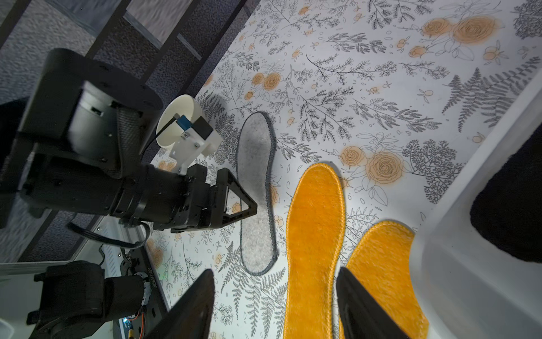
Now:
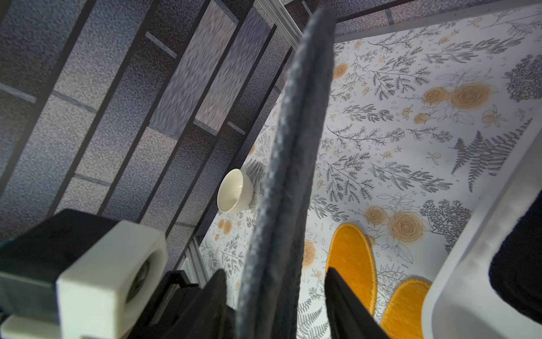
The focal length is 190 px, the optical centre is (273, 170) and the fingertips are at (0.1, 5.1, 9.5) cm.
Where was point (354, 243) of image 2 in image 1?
[325, 185]
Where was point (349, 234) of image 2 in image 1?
[320, 175]
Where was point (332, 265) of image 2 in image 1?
[296, 209]
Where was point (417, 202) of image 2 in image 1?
[401, 142]
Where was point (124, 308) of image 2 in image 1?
out of view
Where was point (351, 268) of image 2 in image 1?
[319, 212]
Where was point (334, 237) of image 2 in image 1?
[302, 179]
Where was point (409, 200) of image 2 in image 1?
[392, 139]
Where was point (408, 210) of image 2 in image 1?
[390, 150]
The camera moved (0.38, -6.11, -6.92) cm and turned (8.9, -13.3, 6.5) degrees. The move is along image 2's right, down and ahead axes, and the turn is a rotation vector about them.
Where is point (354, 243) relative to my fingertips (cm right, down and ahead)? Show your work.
Match in image 1: (325, 185)
Lens distortion: small, but non-square pixels can throw off triangulation
Estimated depth ≈ 29.7 cm
Right of the camera ≈ 12.7 cm
Down from the camera ≈ 10.6 cm
From the fingertips = (right, down, depth) - fingertips = (12.7, 10.6, 29.7) - (0.1, 5.1, 9.5) = (12.6, 5.5, 20.2) cm
Between the fingers? no
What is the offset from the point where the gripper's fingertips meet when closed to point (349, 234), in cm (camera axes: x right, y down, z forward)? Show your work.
Match in image 1: (320, 175)
Lens distortion: small, but non-square pixels can throw off triangulation
Estimated depth ≈ 30.6 cm
Right of the camera ≈ 12.2 cm
Down from the camera ≈ 9.5 cm
From the fingertips = (right, down, depth) - fingertips = (12.2, 9.5, 30.6) - (0.1, 5.1, 9.5) = (12.1, 4.4, 21.1) cm
Between the fingers? no
